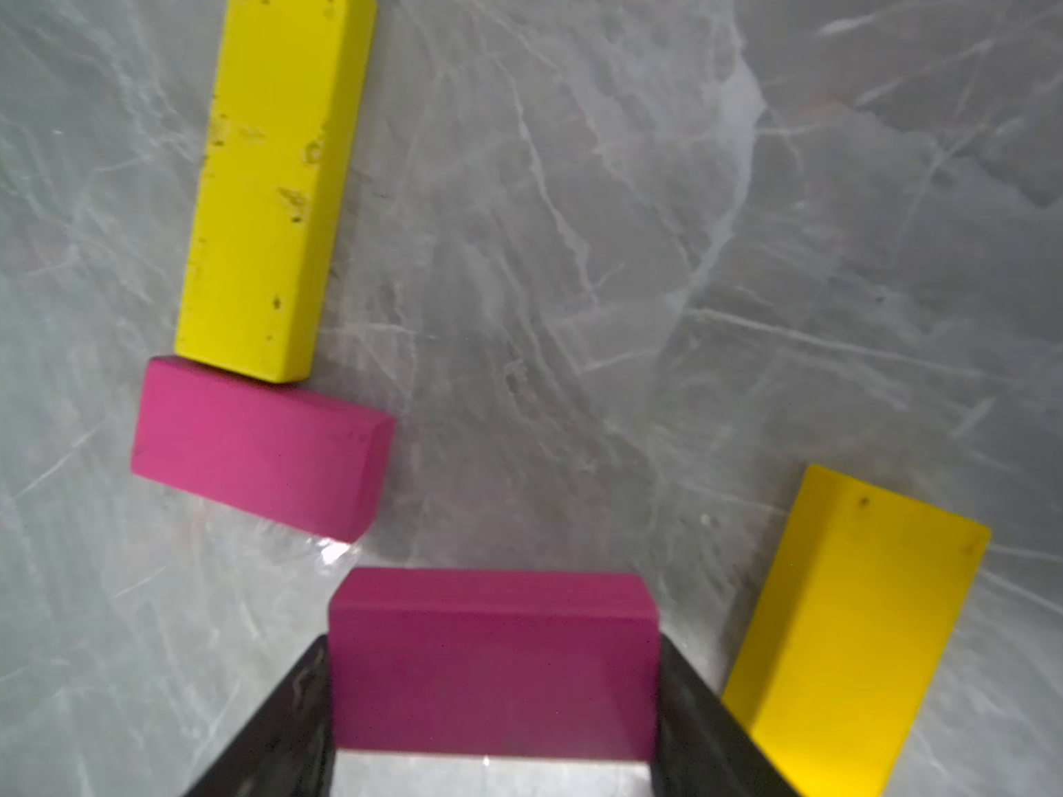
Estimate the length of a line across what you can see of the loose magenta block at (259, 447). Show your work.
Actual size ≈ 3.0 cm
Edges: (241, 510), (278, 385)
Size in pixels = √((278 - 241)² + (510 - 385)²) = 130 px
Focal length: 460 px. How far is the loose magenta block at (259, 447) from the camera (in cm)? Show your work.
Depth = focal length · actual size / size in pixels = 460 · 3.0 / 130 = 10.6 cm
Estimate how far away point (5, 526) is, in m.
0.138
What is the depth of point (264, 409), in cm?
11.0
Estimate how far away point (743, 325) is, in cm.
10.8
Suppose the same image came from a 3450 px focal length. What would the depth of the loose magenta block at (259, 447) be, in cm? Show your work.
Depth = focal length · actual size / size in pixels = 3450 · 3.0 / 130 = 79.6 cm
